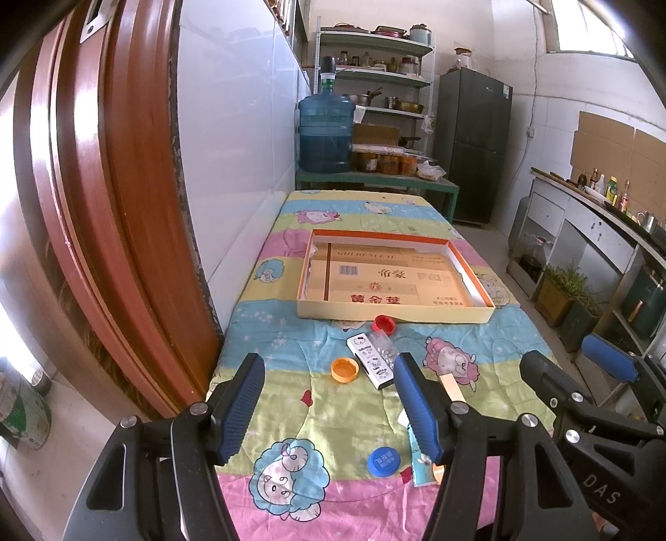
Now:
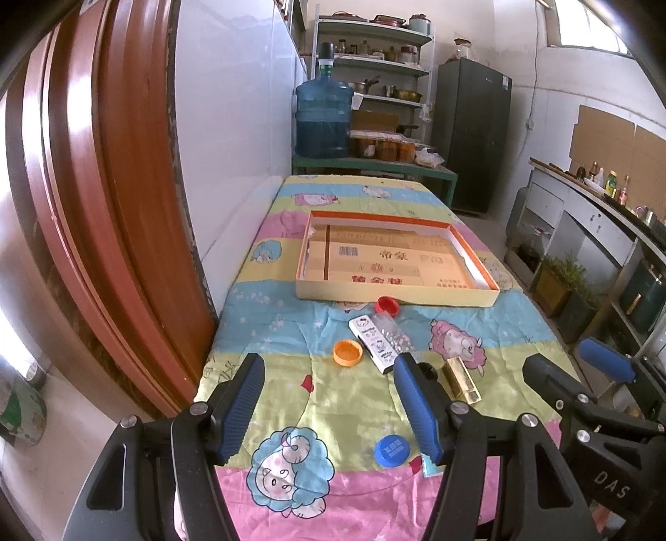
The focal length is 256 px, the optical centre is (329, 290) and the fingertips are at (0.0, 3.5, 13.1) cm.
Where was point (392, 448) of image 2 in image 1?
[383, 459]
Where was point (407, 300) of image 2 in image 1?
[404, 318]
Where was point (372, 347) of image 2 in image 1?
[368, 365]
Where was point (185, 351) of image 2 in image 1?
[192, 365]
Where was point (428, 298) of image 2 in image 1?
[424, 316]
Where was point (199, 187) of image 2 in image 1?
[204, 202]
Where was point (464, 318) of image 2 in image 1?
[459, 334]
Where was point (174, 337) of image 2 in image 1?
[182, 353]
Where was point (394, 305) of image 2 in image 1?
[390, 323]
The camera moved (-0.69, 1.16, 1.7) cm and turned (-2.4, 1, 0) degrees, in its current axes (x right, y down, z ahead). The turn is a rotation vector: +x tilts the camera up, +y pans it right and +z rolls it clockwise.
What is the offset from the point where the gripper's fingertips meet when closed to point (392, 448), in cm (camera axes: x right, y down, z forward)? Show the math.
Same point in image 1: (383, 459)
Lens distortion: significant, but it mostly cancels in the depth
Without the rotation = (383, 459) rotated by (2.4, -1, 0) degrees = (377, 443)
Parallax in x = 377 - 392 = -15 px
Pixels from centre = 377 - 329 = 48 px
Depth = (focal length * move right - pixels from centre * move ahead) / parallax = (256 * (-0.69) - 48 * 1.7) / (-15) = (-176.64 - 81.6) / (-15) = -258.24 / (-15) = 17.2 cm
Right of the camera ~ 5.0 cm
Down from the camera ~ 12.5 cm
From the fingertips = (right, down, depth) - fingertips = (5.0, 12.5, 17.2) - (0.0, 3.5, 13.1) = (5.0, 9.0, 4.1) cm
Is that point where the fingertips would close? no
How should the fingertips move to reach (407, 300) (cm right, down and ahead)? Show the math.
Same point in image 1: (404, 318)
Lens distortion: small
Without the rotation = (404, 318) rotated by (2.4, -1, 0) degrees = (399, 307)
Parallax in x = 399 - 407 = -8 px, too small to triangulate
Depth ~ 33.1 cm
Right of the camera ~ 10.5 cm
Down from the camera ~ 1.3 cm
From the fingertips = (right, down, depth) - fingertips = (10.5, 1.3, 33.1) - (0.0, 3.5, 13.1) = (10.5, -2.2, 20.0) cm
Is that point where the fingertips would close? no
